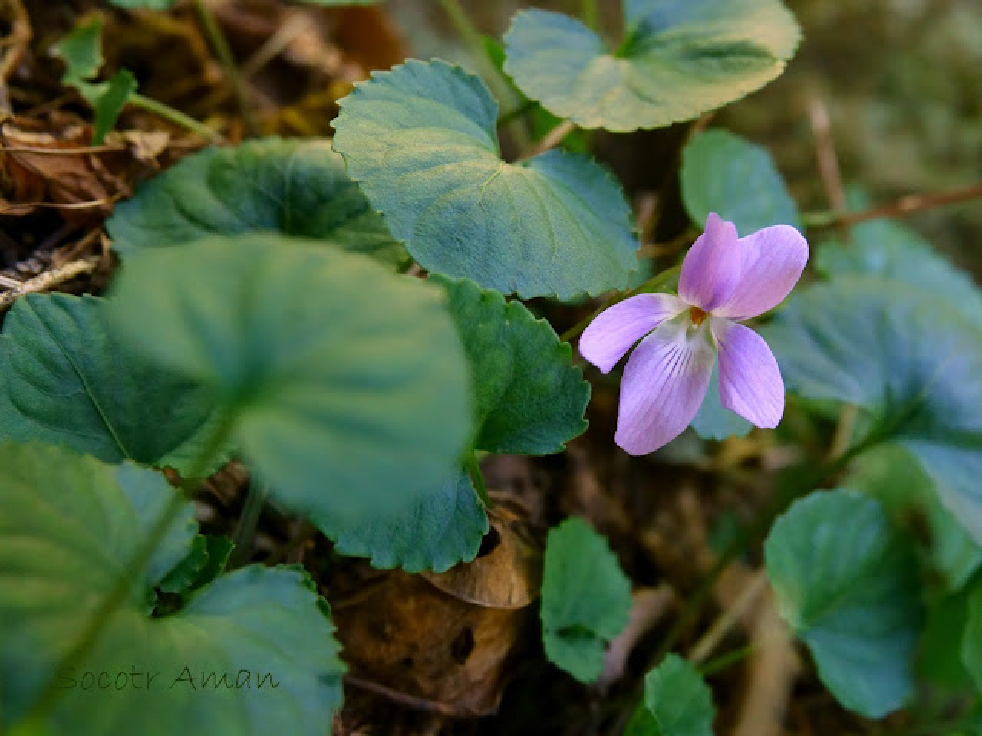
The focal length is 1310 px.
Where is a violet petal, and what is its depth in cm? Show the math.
Location: (663, 385)
Edges: (631, 453), (708, 321)
Apparent size = sqrt((708 - 631)^2 + (453 - 321)^2) = 153 px
Actual size: about 1.2 cm
Distance = focal length * actual size / apparent size = 1310 * 1.2 / 153 = 10.3 cm
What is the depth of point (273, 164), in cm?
12.1
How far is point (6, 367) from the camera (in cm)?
10.1
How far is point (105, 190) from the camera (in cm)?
12.5
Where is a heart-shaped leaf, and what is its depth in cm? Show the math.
Location: (309, 364)
Edges: (131, 256), (456, 459)
Apparent size = sqrt((456 - 131)^2 + (459 - 256)^2) = 383 px
Actual size: about 2.2 cm
Distance = focal length * actual size / apparent size = 1310 * 2.2 / 383 = 7.5 cm
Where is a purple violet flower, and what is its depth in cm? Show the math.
Location: (700, 335)
Edges: (614, 439), (792, 227)
Apparent size = sqrt((792 - 614)^2 + (439 - 227)^2) = 277 px
Actual size: about 2.2 cm
Distance = focal length * actual size / apparent size = 1310 * 2.2 / 277 = 10.4 cm
